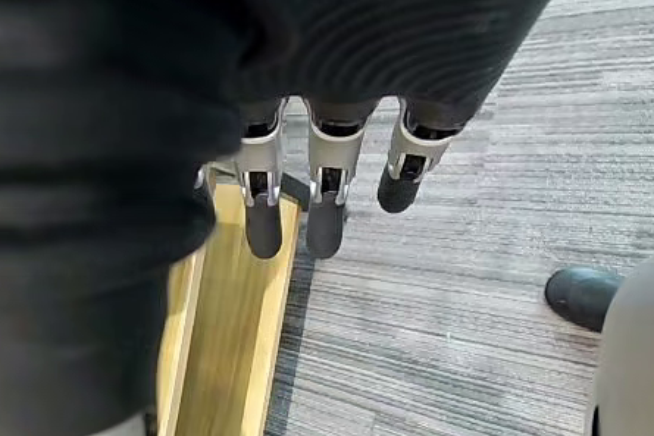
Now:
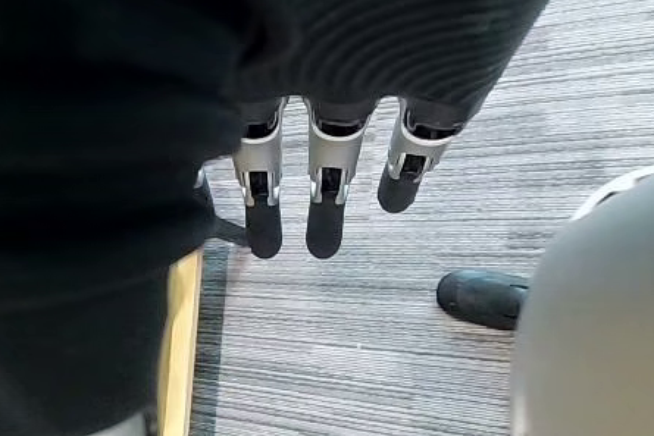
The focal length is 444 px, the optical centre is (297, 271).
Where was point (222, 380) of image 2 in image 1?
[302, 353]
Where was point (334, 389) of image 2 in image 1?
[416, 376]
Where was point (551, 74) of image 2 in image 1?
out of view
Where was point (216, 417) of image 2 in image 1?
[294, 387]
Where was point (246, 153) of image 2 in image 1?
on the gripper
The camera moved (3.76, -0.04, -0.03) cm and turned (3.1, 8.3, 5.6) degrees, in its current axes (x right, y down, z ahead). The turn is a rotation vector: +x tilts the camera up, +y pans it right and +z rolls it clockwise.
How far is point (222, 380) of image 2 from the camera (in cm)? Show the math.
In image 1: (302, 353)
Lens distortion: small
With the camera's turn undone = (302, 353) rotated by (-3.1, -8.3, -5.6) degrees = (246, 381)
Parallax in x = 246 - 222 = 24 px
Pixels from centre = 246 - 297 = -51 px
Depth = (focal length * move right - pixels from centre * move ahead) / parallax = (444 * 3.76 - (-51) * (-0.03)) / 24 = (1669.44 - 1.53) / 24 = 1667.91 / 24 = 69.5 cm
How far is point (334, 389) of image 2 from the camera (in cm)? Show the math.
In image 1: (416, 376)
Lens distortion: small
With the camera's turn undone = (416, 376) rotated by (-3.1, -8.3, -5.6) degrees = (361, 389)
Parallax in x = 361 - 334 = 27 px
Pixels from centre = 361 - 297 = 64 px
Depth = (focal length * move right - pixels from centre * move ahead) / parallax = (444 * 3.76 - 64 * (-0.03)) / 27 = (1669.44 - (-1.92)) / 27 = 1671.36 / 27 = 61.9 cm
